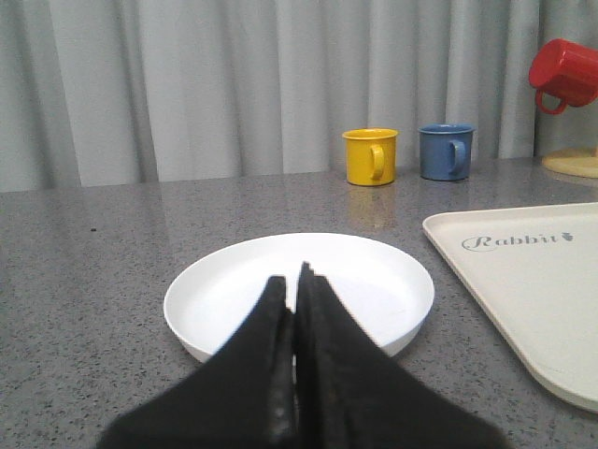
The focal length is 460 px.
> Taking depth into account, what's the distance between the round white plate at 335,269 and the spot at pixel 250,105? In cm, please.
39.9
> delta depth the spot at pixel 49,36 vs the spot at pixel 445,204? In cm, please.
13.4
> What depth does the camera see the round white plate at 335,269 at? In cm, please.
38.4
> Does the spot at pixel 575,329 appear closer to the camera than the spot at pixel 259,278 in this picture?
yes
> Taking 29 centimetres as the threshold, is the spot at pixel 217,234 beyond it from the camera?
yes
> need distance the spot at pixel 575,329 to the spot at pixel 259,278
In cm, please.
22.2
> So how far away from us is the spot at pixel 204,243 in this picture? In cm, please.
46.4
